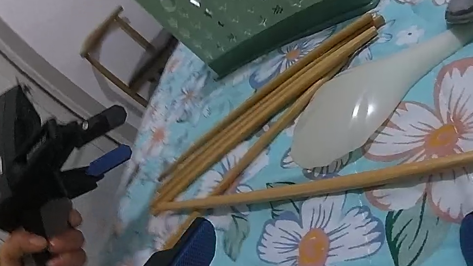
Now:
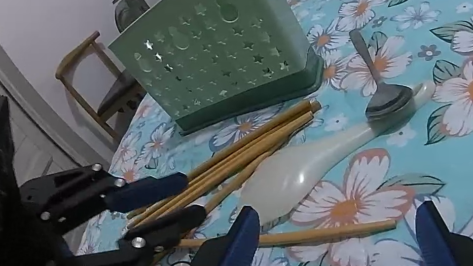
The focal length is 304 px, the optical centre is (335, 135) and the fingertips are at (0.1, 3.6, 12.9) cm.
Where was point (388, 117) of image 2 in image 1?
out of view
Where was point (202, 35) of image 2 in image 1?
out of view
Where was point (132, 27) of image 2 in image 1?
out of view
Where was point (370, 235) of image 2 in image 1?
out of view
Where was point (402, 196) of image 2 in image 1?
out of view
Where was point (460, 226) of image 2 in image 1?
out of view
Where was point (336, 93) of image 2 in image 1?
[401, 6]
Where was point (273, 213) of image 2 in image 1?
[339, 150]
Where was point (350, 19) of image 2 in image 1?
out of view
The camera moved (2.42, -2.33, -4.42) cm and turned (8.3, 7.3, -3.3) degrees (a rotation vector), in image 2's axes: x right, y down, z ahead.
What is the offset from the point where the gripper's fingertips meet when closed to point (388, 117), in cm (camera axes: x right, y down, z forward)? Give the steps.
Match in image 1: out of view, so can't triangulate
Estimated depth ≈ 20.7 cm
Right of the camera = (x − centre x) × depth / focal length = (388 − 335) × 20.7 / 304 = 3.6 cm
Down from the camera = (y − centre y) × depth / focal length = (117 − 135) × 20.7 / 304 = -1.2 cm
From the fingertips = (right, down, depth) − fingertips = (3.6, -1.2, 20.7) − (0.1, 3.6, 12.9) = (3.5, -4.8, 7.8) cm
Between the fingers? no
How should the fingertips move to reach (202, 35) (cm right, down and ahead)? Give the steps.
Match in image 1: out of view, so can't triangulate
Estimated depth ≈ 23.7 cm
Right of the camera ≈ -11.6 cm
Down from the camera ≈ -8.7 cm
From the fingertips = (right, down, depth) − fingertips = (-11.6, -8.7, 23.7) − (0.1, 3.6, 12.9) = (-11.7, -12.3, 10.8) cm
Between the fingers? no
